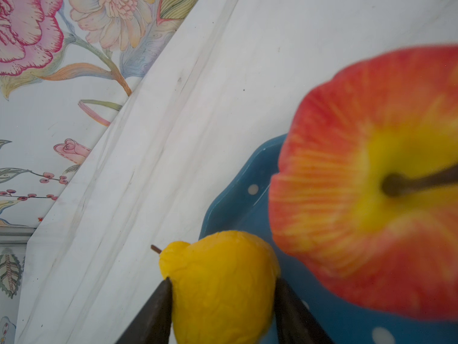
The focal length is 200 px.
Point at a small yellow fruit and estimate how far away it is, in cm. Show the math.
Pixel: (224, 272)
Edge pixels: (172, 309), (274, 287)
Apparent span = sqrt((274 - 172)^2 + (309 - 287)^2) = 104 px
Physical span: about 4.2 cm
Distance from the camera = focal length * physical span / apparent span = 200 * 4.2 / 104 = 8.1 cm
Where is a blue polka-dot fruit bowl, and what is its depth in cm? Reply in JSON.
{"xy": [375, 336], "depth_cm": 8.4}
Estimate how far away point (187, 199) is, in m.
0.18
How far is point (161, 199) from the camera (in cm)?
20.5
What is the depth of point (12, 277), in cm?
44.4
